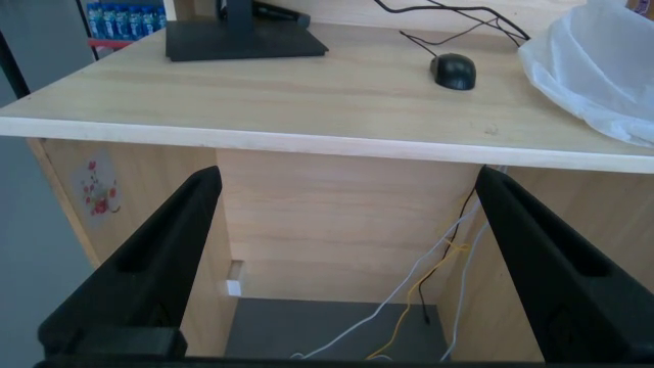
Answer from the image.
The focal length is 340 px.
the bottle is the destination; in depth from the camera, the bag at [587, 60] goes farther
the bottle is the destination; in depth from the camera, the computer mouse goes farther
With the computer mouse as the reference, the bag at [587, 60] lies to the right in the picture.
To reach the bottle, the computer mouse would have to move horizontally in the image, toward the left.
